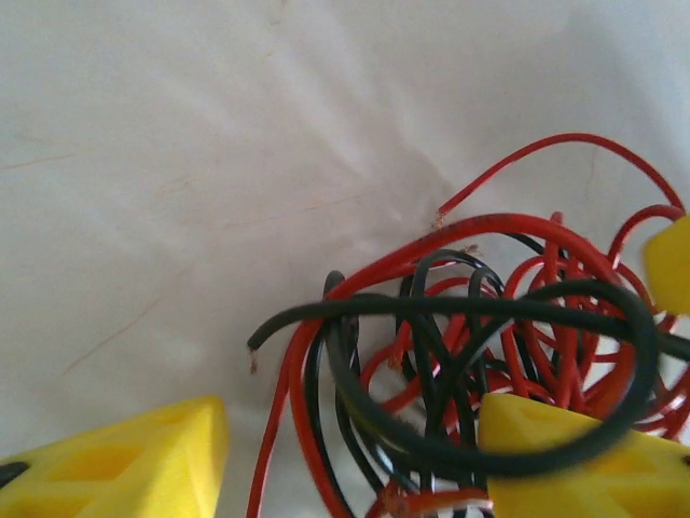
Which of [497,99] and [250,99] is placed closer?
[250,99]

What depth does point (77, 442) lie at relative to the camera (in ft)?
0.233

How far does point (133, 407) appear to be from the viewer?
3.87 inches

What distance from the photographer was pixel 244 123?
125mm

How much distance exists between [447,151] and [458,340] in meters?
0.075

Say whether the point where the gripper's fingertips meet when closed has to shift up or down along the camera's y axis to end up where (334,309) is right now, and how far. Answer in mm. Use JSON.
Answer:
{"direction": "up", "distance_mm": 24}

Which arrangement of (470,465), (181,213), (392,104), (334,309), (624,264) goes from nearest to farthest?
(470,465), (334,309), (181,213), (392,104), (624,264)

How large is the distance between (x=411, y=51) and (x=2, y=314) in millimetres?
153

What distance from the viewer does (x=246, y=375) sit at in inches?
4.40

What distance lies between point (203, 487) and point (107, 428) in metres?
0.021

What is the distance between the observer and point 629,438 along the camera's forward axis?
6.6 centimetres

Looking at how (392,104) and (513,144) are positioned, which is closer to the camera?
(392,104)

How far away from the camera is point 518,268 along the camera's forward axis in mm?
156

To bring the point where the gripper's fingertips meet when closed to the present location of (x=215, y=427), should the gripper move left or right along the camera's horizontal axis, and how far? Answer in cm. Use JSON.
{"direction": "left", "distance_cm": 2.9}

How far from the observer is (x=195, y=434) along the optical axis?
0.254 feet

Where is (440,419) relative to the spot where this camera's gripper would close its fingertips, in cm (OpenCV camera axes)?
(2.1, 0.4, 0.8)

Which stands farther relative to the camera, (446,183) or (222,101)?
(446,183)

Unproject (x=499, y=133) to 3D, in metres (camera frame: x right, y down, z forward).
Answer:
(0.065, -0.053, 0.178)

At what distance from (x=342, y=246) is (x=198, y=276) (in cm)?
4.4

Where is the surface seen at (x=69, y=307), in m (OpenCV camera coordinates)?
(-0.063, 0.011, 0.096)

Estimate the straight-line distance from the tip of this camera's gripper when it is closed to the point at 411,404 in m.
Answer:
0.042

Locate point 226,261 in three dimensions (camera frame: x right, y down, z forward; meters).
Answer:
(-0.032, 0.001, 0.115)

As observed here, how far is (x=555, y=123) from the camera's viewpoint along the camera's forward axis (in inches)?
7.79

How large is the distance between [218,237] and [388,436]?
73 millimetres

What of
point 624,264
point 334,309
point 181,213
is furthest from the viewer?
point 624,264

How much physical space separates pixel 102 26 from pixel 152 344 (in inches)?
3.32

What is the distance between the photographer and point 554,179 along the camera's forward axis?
0.622ft
